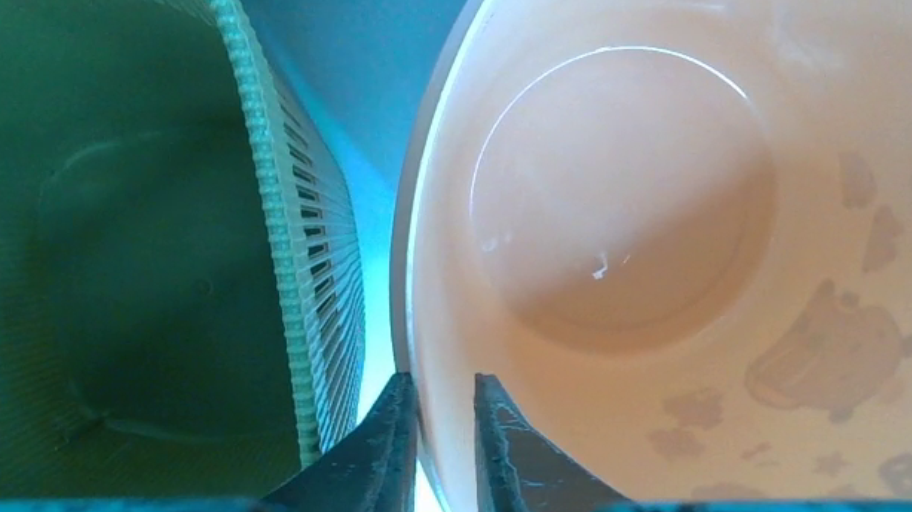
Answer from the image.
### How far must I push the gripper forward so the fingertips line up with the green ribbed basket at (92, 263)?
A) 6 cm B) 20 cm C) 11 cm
B) 20 cm

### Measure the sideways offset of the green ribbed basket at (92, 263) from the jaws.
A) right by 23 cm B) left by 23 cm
B) left by 23 cm

